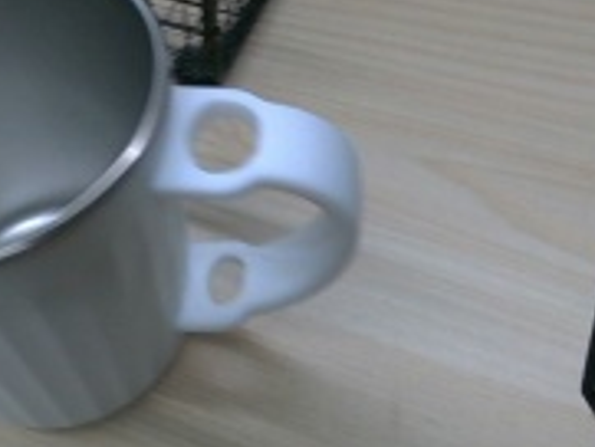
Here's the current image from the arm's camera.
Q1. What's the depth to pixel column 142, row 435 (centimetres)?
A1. Roughly 19.5 cm.

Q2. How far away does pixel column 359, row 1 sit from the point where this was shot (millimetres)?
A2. Roughly 293 mm.

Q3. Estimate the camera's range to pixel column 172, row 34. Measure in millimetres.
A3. The camera is 275 mm from pixel column 172, row 34.

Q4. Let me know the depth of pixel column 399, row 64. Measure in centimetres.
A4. 27.5 cm, roughly.

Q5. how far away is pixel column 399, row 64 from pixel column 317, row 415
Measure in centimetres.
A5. About 13.8 cm, straight-line.

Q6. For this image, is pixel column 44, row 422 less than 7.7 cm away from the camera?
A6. no

